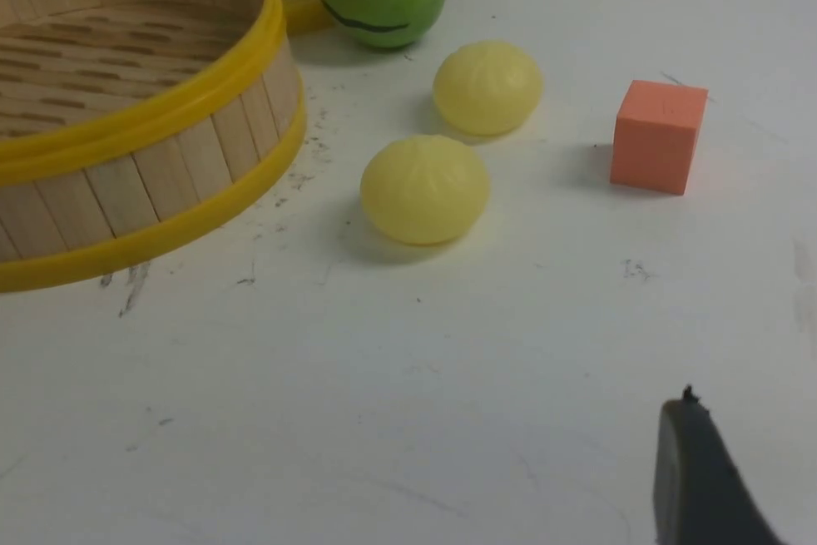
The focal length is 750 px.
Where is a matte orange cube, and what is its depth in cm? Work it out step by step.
Location: (661, 111)
Opposite edges: (646, 188), (666, 84)
Apparent size = sqrt((666 - 646)**2 + (188 - 84)**2) = 106 px
Actual size ~ 4.8 cm
Depth = focal length * actual size / apparent size = 750 * 4.8 / 106 = 34.0 cm
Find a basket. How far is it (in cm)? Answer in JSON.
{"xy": [44, 152], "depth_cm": 27.9}
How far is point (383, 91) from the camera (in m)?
0.421
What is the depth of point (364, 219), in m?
0.339
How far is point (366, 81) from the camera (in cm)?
43.0
